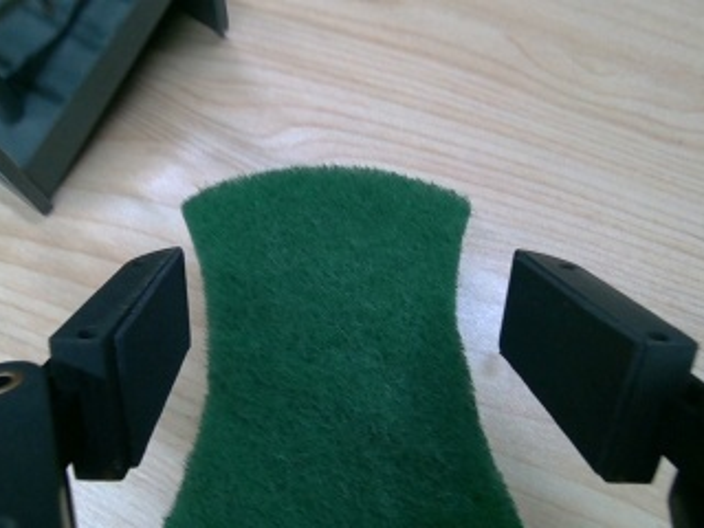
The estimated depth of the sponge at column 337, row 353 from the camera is 11.4 cm.
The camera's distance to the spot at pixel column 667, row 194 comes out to 17.1 cm.
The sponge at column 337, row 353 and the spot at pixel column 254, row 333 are 2.2 cm apart.
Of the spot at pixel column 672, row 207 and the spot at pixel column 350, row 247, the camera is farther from the spot at pixel column 672, row 207.
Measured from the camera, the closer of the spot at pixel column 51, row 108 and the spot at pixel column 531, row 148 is the spot at pixel column 51, row 108.
